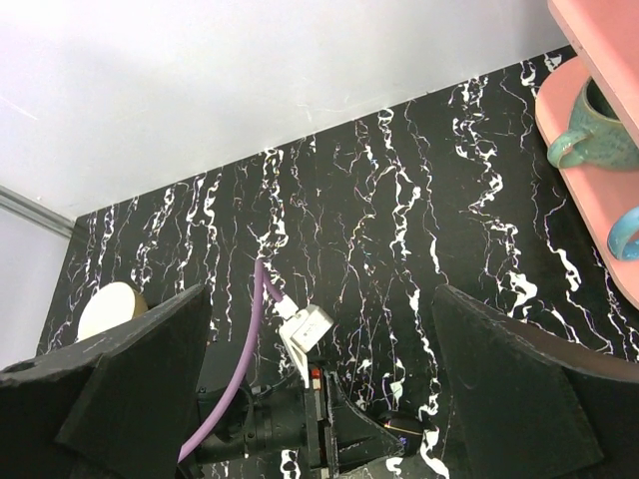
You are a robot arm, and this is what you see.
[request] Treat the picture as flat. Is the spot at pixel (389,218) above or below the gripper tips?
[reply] above
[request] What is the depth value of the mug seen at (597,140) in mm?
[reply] 399 mm
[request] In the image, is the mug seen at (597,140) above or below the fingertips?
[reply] above
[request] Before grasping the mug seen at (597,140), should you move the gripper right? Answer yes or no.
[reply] yes
